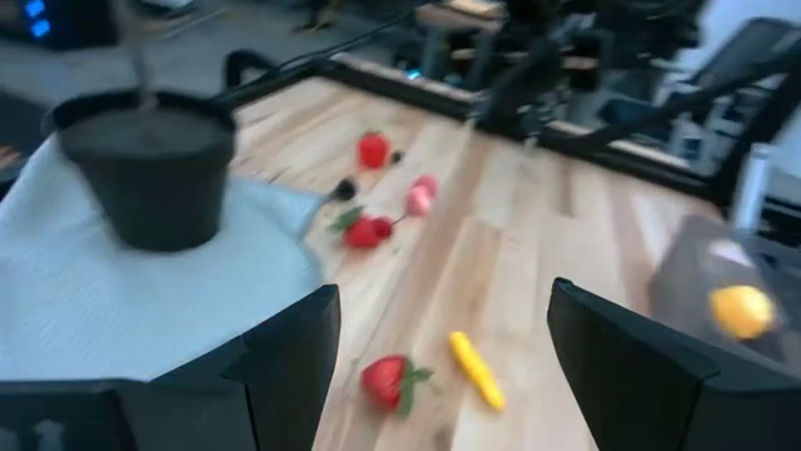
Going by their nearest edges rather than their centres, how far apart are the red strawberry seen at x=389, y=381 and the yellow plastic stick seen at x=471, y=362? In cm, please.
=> 2.5 cm.
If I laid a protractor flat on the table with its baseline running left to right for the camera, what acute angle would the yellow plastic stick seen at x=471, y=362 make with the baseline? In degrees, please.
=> 62°.
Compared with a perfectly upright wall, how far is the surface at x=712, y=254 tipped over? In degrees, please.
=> 0°.
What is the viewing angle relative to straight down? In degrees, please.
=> 55°.
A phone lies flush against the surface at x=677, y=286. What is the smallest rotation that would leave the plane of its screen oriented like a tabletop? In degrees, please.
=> 85°.
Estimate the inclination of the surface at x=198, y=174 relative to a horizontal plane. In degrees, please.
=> 77°.
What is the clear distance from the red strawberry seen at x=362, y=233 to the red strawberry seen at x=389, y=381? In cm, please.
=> 13.4 cm.
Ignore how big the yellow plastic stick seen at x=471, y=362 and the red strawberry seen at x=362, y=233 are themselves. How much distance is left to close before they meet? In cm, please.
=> 11.5 cm.
